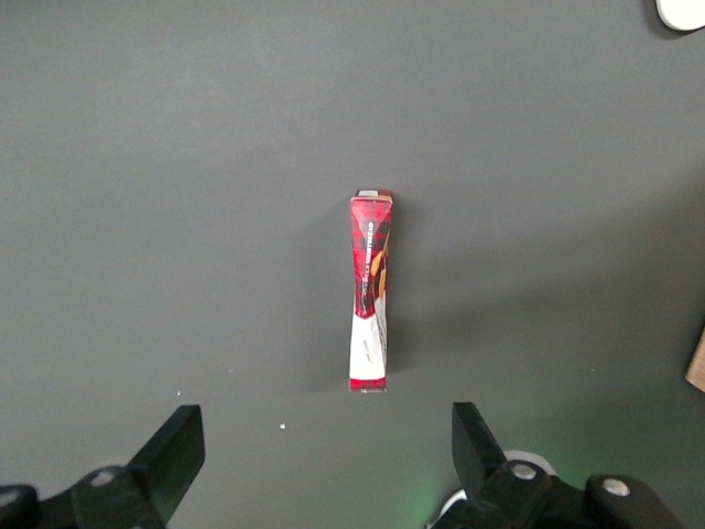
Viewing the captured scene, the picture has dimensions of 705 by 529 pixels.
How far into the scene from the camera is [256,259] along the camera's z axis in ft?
1.757

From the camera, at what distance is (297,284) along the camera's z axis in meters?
0.543

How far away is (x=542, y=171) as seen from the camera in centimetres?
50.5

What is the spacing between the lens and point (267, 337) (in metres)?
0.562

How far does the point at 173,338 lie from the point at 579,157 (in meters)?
0.557

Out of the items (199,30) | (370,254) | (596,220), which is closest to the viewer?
(370,254)

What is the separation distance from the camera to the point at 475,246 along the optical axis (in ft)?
1.734

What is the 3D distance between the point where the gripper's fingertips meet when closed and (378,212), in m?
0.273

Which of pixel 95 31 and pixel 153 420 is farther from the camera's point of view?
pixel 153 420

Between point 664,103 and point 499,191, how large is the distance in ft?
0.676

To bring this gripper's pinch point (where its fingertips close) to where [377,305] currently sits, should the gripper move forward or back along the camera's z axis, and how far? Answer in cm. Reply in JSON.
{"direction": "forward", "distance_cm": 28.9}

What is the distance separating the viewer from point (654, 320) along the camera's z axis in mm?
551

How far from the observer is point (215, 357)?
0.571 meters

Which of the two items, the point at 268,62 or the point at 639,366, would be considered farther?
the point at 639,366

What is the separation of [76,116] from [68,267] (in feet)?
0.610

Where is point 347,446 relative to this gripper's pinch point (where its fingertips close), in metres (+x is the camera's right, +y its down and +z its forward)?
(0.001, 0.198, 0.440)

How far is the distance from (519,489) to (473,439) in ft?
0.083

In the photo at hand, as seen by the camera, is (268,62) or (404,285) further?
(404,285)

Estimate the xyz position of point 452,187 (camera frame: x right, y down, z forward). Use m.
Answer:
(0.115, -0.098, 0.511)

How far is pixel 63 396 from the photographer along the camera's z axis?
23.14 inches

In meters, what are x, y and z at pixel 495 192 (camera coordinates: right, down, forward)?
(0.167, -0.093, 0.511)

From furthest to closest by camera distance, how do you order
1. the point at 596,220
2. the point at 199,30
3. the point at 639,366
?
the point at 639,366, the point at 596,220, the point at 199,30

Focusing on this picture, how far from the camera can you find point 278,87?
0.485m

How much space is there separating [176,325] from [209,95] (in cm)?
29.1

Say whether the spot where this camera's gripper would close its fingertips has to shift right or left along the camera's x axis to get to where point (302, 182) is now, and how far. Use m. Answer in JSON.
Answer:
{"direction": "left", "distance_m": 0.052}

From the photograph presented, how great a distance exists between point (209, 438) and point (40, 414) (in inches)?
9.38

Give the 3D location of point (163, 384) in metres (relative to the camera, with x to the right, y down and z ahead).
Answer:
(-0.263, 0.156, 0.582)
